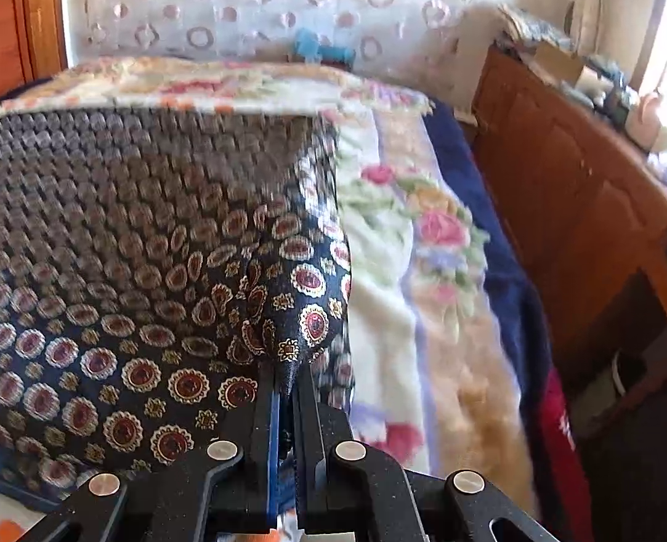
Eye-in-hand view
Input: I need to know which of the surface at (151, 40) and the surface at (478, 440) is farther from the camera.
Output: the surface at (151, 40)
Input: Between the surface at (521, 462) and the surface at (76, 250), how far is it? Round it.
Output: around 0.53 meters
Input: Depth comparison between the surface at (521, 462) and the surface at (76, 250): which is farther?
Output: the surface at (521, 462)
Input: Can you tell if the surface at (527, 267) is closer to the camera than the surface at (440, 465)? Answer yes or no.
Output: no
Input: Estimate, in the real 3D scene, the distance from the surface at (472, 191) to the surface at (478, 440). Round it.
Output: around 0.63 meters
